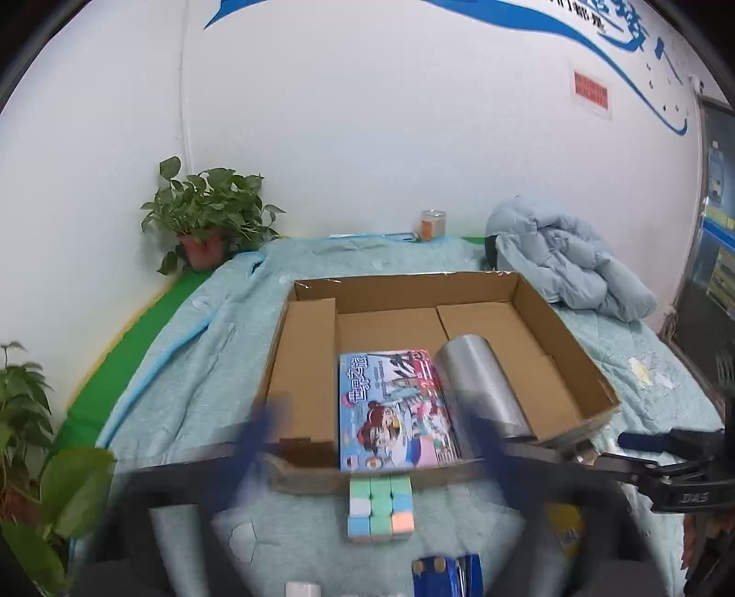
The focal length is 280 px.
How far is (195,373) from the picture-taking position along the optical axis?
0.395m

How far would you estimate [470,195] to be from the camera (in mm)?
920

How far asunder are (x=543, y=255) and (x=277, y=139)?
86.3 centimetres

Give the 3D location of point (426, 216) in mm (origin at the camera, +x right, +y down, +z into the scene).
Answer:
(197, -343, 897)

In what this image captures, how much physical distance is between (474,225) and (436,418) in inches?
34.84

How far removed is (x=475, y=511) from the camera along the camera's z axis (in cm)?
23.9

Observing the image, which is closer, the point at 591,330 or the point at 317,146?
the point at 591,330

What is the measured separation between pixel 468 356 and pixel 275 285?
503 mm

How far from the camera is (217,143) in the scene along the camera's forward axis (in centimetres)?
74.2

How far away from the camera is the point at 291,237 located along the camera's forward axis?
38.12 inches

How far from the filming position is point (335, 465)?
0.913 ft

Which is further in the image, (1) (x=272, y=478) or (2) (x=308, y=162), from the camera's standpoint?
(2) (x=308, y=162)

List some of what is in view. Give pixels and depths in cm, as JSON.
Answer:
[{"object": "cardboard box", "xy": [545, 325], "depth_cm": 43.0}, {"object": "bed", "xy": [193, 340], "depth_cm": 46.1}]

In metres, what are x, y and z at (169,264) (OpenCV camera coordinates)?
(-0.669, -0.185, 0.774)

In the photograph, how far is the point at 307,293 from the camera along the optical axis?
0.518 metres

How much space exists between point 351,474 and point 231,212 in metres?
0.784

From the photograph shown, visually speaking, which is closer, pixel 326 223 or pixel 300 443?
pixel 300 443

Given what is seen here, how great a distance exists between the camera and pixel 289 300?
468 mm
